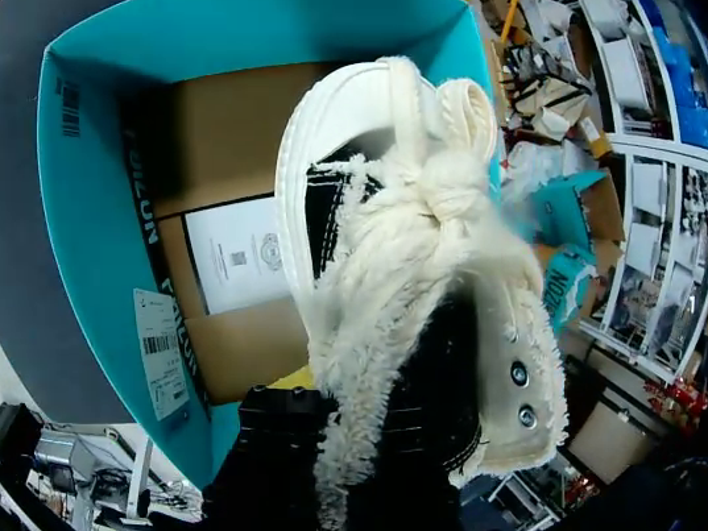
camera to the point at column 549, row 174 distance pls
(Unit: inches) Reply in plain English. From the lens, the point at column 549, row 174 is about 44.7 in away.
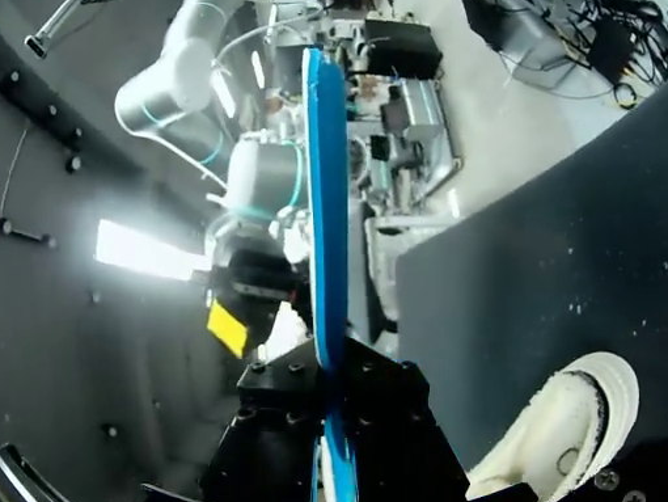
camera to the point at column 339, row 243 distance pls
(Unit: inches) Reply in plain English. From the lens, the point at column 339, row 243 is about 3.1 in away.
